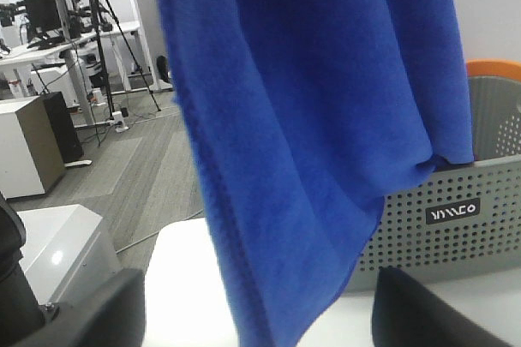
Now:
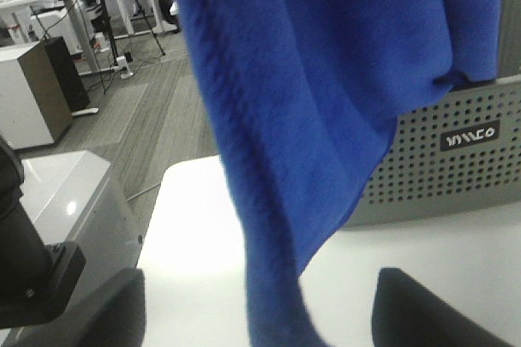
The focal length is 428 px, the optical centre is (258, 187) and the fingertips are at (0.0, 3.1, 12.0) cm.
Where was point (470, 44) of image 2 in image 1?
[448, 139]
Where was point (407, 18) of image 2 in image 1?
[389, 128]
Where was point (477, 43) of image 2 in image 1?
[454, 137]
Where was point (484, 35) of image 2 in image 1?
[460, 132]
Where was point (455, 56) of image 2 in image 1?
[435, 147]
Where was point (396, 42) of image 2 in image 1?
[380, 144]
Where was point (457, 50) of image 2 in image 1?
[436, 143]
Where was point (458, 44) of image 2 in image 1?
[437, 139]
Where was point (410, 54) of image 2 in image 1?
[393, 151]
